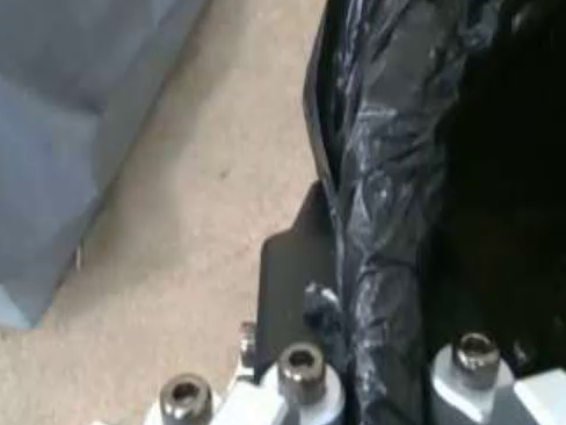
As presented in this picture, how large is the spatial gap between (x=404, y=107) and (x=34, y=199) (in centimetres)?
40.4

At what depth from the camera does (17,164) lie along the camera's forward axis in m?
0.438

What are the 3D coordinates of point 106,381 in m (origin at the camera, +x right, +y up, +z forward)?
(-0.171, -0.123, 0.546)

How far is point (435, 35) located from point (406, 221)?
31 mm

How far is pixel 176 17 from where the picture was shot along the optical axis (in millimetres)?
688

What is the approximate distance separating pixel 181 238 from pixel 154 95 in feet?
0.634

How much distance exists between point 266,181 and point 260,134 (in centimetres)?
6.3

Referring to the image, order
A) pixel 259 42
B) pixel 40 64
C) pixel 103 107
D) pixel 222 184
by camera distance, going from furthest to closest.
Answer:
pixel 259 42 → pixel 222 184 → pixel 103 107 → pixel 40 64

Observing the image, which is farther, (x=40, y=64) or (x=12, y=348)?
(x=12, y=348)

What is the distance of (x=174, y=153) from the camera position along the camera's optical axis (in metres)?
0.700

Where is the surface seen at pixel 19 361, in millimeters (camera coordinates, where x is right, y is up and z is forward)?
(-269, -114, 574)

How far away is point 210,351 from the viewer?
1.790 feet

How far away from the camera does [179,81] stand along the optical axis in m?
0.772

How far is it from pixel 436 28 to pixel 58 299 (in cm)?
56.9

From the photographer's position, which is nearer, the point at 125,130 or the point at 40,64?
the point at 40,64

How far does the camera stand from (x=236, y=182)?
0.656m

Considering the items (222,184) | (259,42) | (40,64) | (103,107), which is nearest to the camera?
(40,64)

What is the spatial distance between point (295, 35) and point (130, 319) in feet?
1.234

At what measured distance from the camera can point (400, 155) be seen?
4.52 inches

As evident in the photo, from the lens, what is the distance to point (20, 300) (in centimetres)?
56.4

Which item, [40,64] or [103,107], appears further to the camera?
[103,107]

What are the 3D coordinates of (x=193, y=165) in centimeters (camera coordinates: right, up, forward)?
(-10.7, 4.2, 68.2)

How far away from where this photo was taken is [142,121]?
731 mm
